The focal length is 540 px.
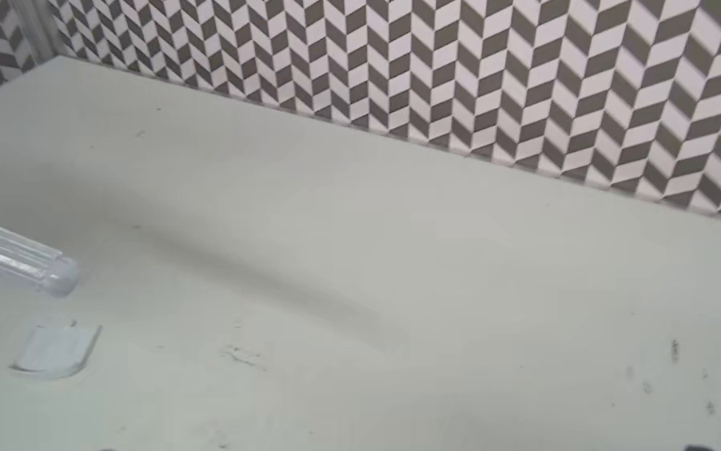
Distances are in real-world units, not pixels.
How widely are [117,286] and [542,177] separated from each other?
1.318 ft

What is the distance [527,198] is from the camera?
50.3cm

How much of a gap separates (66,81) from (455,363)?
0.663m

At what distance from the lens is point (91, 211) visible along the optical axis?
21.27 inches

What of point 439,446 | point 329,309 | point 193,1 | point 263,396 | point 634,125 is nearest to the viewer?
point 439,446

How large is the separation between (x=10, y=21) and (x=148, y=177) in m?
0.380

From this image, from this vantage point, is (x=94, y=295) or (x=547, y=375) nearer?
(x=547, y=375)

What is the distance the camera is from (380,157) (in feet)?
1.860

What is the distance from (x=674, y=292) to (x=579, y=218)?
9.7 cm

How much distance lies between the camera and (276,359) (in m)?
0.398

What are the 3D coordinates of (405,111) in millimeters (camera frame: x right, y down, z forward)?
(54, -117, 575)

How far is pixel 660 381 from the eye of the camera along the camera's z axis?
35.8 centimetres

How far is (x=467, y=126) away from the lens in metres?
0.552

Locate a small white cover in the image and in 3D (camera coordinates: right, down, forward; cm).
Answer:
[56,348], at (-22.7, 8.6, 42.5)

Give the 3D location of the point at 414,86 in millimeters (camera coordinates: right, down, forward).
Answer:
(61, -137, 553)

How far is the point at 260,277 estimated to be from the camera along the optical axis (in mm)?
458

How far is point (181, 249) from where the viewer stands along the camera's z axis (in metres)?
0.490

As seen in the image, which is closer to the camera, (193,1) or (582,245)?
(582,245)
